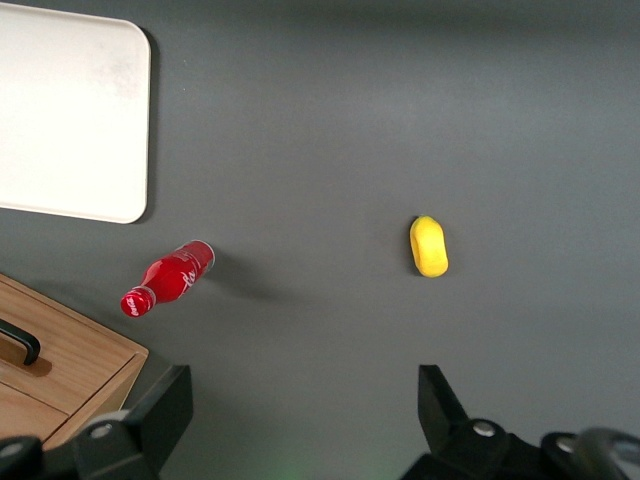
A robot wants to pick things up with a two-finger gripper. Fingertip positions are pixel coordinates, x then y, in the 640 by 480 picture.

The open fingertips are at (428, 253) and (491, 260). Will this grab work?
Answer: No

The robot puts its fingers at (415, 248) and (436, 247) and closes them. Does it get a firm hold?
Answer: No

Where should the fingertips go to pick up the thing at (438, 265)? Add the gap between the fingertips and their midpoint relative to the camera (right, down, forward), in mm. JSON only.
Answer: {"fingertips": [[404, 250], [447, 241]], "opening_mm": 59, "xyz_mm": [139, 8, 532]}

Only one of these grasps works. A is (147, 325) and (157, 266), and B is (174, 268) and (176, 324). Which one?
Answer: A

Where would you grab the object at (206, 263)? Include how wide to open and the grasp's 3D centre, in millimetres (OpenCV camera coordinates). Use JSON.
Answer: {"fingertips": [[136, 273], [167, 308]], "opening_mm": 50, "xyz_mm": [-186, 55, 414]}

